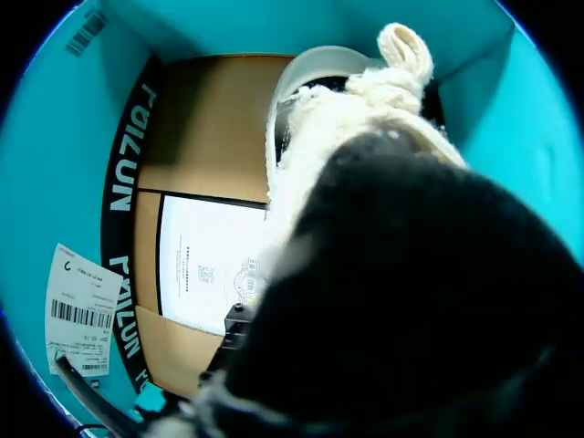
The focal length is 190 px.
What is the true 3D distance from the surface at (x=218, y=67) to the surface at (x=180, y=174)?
~4.3 inches
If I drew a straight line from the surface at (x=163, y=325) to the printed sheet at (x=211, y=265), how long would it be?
~3.6 inches
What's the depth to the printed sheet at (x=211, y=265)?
~5.4 inches
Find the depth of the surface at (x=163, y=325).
~5.2 inches
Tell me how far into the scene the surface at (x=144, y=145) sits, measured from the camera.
~5.1 inches
